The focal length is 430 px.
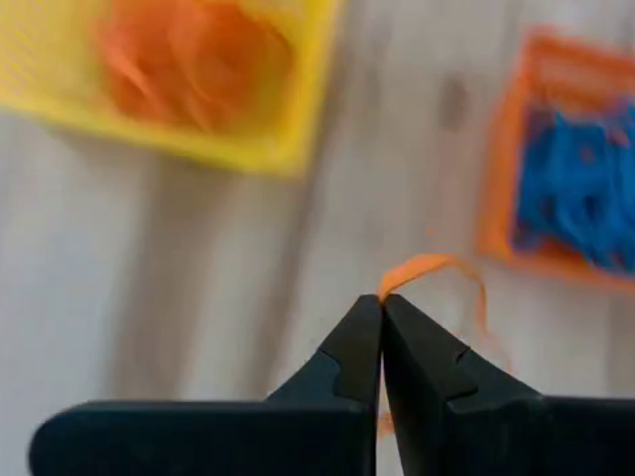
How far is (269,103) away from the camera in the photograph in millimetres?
228

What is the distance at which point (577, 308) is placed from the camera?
23.5cm

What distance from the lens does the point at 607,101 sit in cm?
21.8

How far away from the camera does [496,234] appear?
188 millimetres

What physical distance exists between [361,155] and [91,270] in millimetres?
148

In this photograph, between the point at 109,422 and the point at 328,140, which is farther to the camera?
the point at 328,140

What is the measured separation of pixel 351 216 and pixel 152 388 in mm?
130

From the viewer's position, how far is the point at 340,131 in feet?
0.767

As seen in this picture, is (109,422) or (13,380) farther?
(13,380)

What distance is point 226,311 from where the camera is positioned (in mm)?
217

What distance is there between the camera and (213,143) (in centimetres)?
17.1

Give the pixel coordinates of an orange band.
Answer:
(423, 263)

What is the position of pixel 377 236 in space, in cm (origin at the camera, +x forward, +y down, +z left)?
(22.9, -0.1, -3.3)

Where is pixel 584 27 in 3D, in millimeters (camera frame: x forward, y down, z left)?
(257, -132, -167)

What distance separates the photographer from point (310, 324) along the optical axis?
22.1cm

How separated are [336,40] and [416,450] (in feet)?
0.731

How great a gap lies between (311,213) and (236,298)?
0.058 meters
